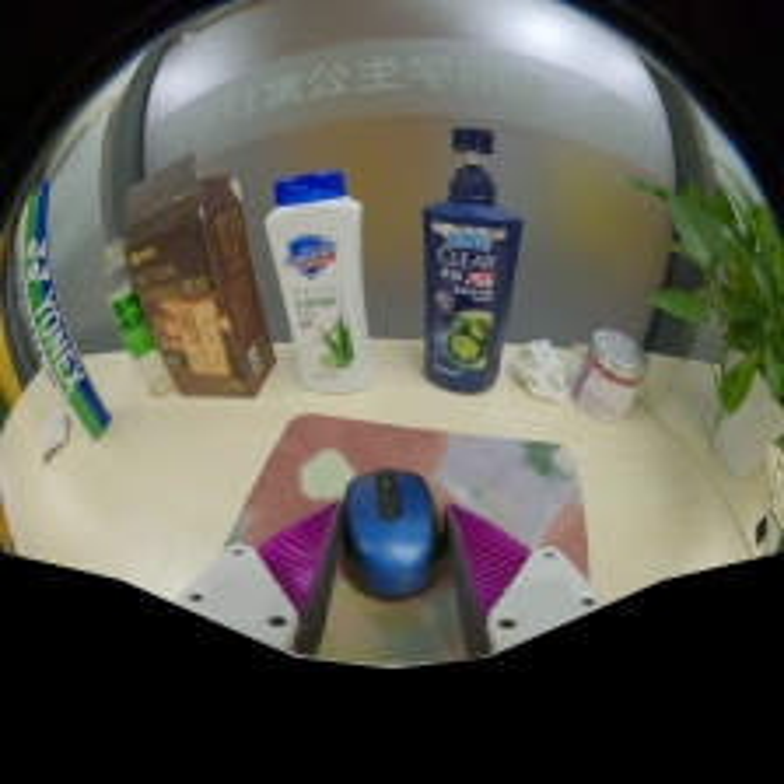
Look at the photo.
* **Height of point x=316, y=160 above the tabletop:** 9.0 inches.
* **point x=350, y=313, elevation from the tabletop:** 3.3 inches.
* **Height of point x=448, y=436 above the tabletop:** 0.0 inches.
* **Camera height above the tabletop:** 7.8 inches.
